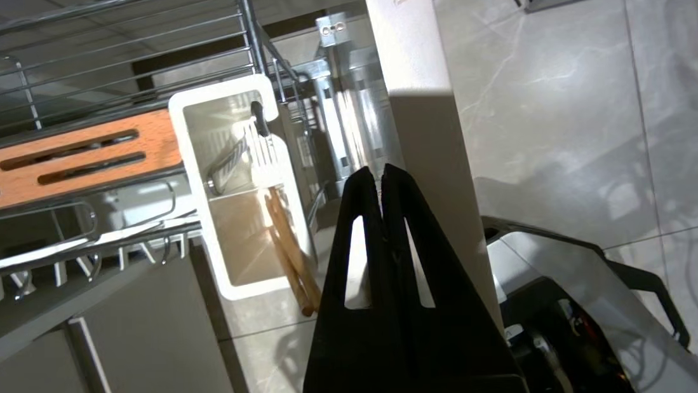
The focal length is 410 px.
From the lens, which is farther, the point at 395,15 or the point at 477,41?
the point at 477,41

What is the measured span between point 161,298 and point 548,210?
784 millimetres

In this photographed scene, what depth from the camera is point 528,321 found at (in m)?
0.693

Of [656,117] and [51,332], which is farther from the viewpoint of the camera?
[656,117]

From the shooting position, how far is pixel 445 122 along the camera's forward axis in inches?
5.13

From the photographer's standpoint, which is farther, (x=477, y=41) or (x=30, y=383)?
(x=477, y=41)

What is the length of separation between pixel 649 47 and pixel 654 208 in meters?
0.336

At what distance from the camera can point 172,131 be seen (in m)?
0.335

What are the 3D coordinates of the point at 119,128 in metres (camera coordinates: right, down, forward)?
(-0.189, -0.056, 0.334)

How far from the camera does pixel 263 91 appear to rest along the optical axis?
332 mm

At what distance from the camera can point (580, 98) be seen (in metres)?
0.842

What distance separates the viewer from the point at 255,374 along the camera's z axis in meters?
0.980

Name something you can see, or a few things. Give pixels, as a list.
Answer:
- caddy (196, 180)

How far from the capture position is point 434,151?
13.1cm

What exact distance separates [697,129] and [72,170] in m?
1.093

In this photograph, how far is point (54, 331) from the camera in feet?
1.506

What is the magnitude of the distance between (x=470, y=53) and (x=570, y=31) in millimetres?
204

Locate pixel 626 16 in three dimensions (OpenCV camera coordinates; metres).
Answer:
(0.550, -0.357, 0.814)
